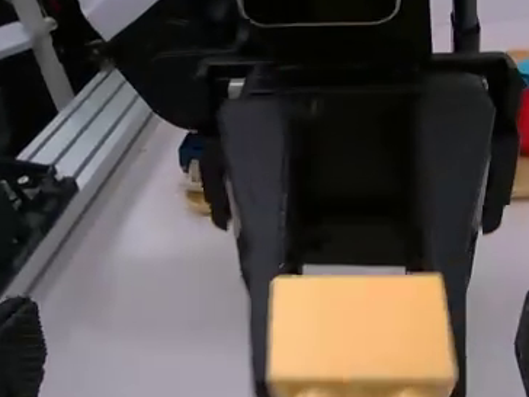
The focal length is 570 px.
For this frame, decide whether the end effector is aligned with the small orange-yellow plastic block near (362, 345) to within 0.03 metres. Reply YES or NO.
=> YES.
